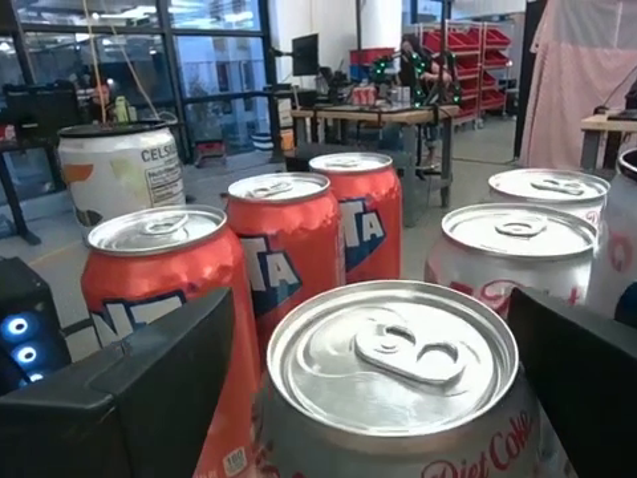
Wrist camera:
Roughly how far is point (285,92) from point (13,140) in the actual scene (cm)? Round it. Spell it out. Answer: Two hundred one centimetres
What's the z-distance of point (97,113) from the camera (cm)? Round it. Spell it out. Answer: Three hundred forty-eight centimetres
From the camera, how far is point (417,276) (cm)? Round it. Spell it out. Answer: Two hundred forty centimetres
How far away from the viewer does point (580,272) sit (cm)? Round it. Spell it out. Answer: Thirteen centimetres
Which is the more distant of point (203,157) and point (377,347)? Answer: Point (203,157)
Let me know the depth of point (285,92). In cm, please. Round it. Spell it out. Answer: Three hundred sixty-five centimetres
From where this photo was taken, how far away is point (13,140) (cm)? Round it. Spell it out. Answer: Three hundred eleven centimetres
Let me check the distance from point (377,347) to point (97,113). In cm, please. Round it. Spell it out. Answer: Three hundred ninety-five centimetres
